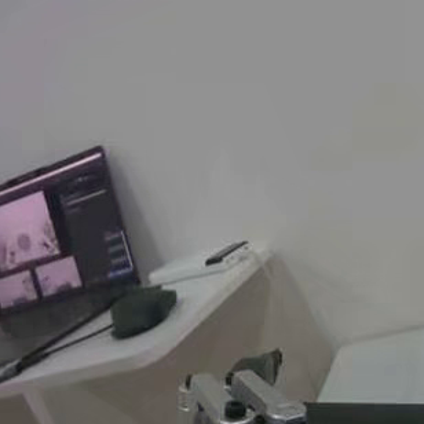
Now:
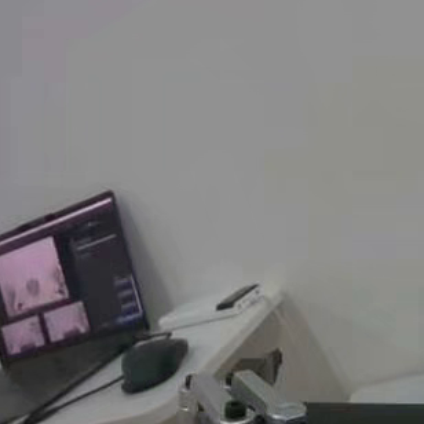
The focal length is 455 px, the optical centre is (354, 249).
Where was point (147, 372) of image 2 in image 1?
[137, 319]
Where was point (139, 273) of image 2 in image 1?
[129, 228]
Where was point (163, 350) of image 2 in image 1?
[152, 300]
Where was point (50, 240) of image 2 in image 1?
[40, 195]
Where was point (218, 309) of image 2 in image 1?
[207, 263]
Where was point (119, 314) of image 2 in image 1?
[109, 269]
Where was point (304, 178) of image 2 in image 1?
[294, 135]
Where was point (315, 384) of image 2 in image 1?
[301, 340]
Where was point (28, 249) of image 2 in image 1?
[18, 204]
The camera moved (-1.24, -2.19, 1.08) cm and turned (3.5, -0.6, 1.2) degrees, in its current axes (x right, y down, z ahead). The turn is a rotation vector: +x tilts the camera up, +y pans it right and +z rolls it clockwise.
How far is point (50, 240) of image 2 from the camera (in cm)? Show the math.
Match in image 1: (40, 195)
Lens distortion: too large to triangulate
Depth by eye ≈ 82.7 cm
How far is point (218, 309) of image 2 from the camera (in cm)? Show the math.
Match in image 1: (207, 263)
Lens distortion: small
Corrected for the turn = (207, 263) rotated by (-3.5, 0.6, -1.2) degrees = (212, 294)
Shift in y = 294 − 309 = -15 px
Pixels from centre = 294 − 249 = 45 px
Depth = (focal length × move down − pixels from centre × move ahead) / shift = (455 × (-2.19) − 45 × 1.08) / (-15) = (-996.45 − 48.6) / (-15) = -1045.05 / (-15) = 69.7 cm
